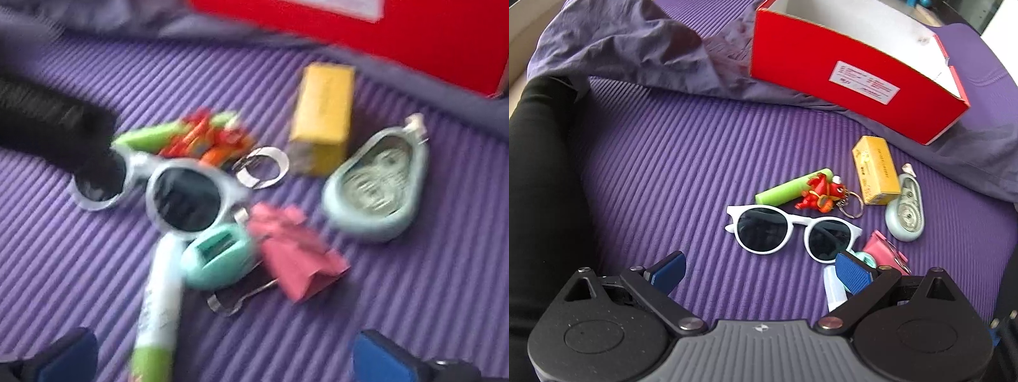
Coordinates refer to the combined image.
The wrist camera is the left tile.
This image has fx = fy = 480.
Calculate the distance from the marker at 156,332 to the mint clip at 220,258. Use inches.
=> My estimate is 1.9 in.
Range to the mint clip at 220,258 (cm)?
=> I'd say 23.6 cm.
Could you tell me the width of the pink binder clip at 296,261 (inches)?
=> Something like 1.4 in.
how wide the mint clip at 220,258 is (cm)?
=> Probably around 3.9 cm.
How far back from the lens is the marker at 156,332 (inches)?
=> 8.8 in, roughly.
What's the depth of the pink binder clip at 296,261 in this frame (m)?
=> 0.230 m or so.
